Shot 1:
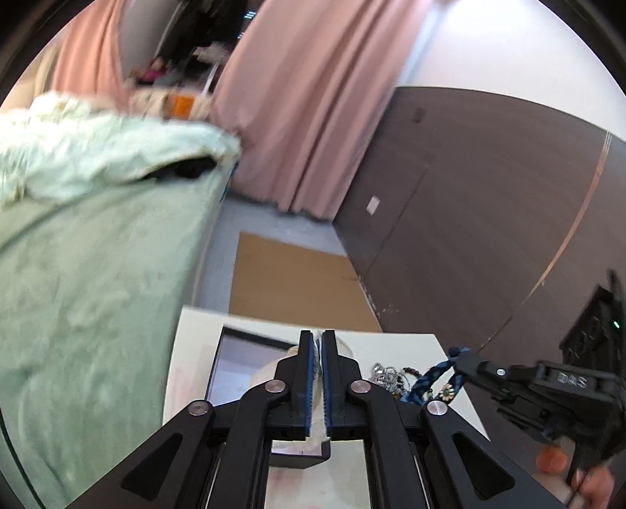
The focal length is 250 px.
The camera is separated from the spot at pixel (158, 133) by 24.3 in.
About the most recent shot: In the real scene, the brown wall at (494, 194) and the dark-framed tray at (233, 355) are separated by 34.2 in, point to point.
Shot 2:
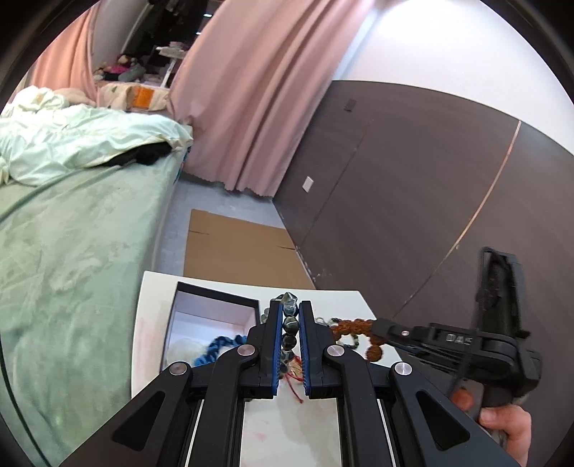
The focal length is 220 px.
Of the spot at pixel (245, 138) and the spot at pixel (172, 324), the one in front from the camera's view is the spot at pixel (172, 324).
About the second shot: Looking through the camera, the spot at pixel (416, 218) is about 28.0 in away.
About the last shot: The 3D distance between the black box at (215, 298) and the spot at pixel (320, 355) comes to 7.7 in.
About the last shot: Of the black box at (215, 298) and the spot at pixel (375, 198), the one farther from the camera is the spot at pixel (375, 198).
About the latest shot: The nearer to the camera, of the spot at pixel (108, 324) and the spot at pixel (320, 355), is the spot at pixel (320, 355).
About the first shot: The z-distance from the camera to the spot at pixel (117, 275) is 10.2 in.
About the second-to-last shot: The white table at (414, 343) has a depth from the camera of 14.8 in.
